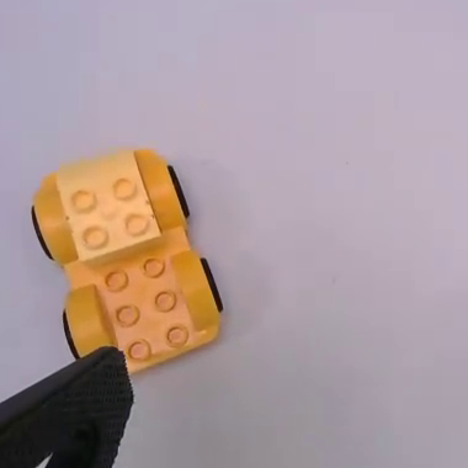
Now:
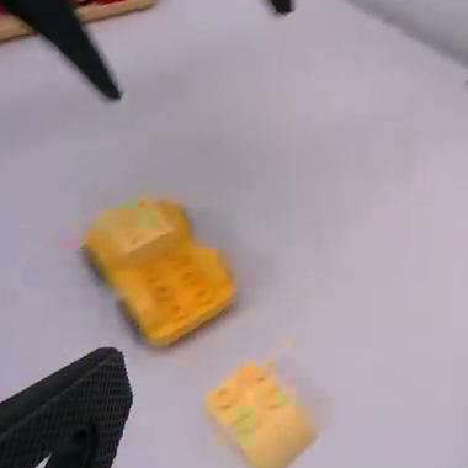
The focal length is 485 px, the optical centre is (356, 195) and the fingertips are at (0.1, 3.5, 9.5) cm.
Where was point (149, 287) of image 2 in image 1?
[107, 303]
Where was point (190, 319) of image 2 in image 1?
[153, 362]
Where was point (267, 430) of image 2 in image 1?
out of view
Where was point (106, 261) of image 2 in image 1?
[54, 252]
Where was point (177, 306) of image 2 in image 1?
[141, 340]
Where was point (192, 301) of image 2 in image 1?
[163, 337]
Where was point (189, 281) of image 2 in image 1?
[163, 305]
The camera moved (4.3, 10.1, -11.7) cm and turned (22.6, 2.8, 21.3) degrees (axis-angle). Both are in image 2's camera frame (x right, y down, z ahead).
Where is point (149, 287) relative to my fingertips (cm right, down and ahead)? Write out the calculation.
Same point in image 1: (107, 303)
Lens distortion: small
With the camera's turn undone = (107, 303) rotated by (-22.6, -2.8, -21.3) degrees = (125, 662)
Parallax in y = 662 - 287 = 375 px
Pixels from centre = 662 - 195 = 467 px
Depth = (focal length * move down - pixels from centre * move ahead) / parallax = (485 * 10.1 - 467 * (-11.7)) / 375 = (4898.5 - (-5463.9)) / 375 = 10362.4 / 375 = 27.6 cm
Right of the camera = (x - centre x) * depth / focal length = (149 - 356) * 27.6 / 485 = -11.8 cm
Down from the camera = (y - centre y) * depth / focal length = (287 - 195) * 27.6 / 485 = 5.2 cm
From the fingertips = (right, down, depth) - fingertips = (-11.8, 5.2, 27.6) - (0.1, 3.5, 9.5) = (-11.9, 1.7, 18.1) cm
Would closing now pinch that exact spot? no
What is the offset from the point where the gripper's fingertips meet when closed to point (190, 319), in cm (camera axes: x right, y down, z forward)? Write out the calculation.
Same point in image 1: (153, 362)
Lens distortion: small
With the camera's turn undone = (153, 362) rotated by (-22.6, -2.8, -21.3) degrees = (200, 729)
Parallax in y = 729 - 319 = 410 px
Pixels from centre = 729 - 195 = 534 px
Depth = (focal length * move down - pixels from centre * move ahead) / parallax = (485 * 10.1 - 534 * (-11.7)) / 410 = (4898.5 - (-6247.8)) / 410 = 11146.3 / 410 = 27.2 cm
Right of the camera = (x - centre x) * depth / focal length = (190 - 356) * 27.2 / 485 = -9.3 cm
Down from the camera = (y - centre y) * depth / focal length = (319 - 195) * 27.2 / 485 = 7.0 cm
From the fingertips = (right, down, depth) - fingertips = (-9.3, 7.0, 27.2) - (0.1, 3.5, 9.5) = (-9.4, 3.5, 17.7) cm
Would closing now pinch that exact spot? no
